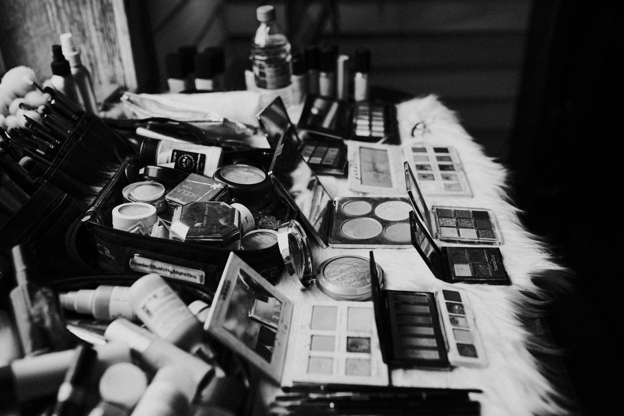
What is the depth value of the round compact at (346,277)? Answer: 98.1 centimeters.
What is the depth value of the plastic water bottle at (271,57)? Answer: 135.6 centimeters.
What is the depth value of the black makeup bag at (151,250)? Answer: 93.6 centimeters.
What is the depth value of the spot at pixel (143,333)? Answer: 84.0 centimeters.
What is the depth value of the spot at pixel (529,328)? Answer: 92.3 centimeters.
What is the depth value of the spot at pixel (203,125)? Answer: 122.2 centimeters.
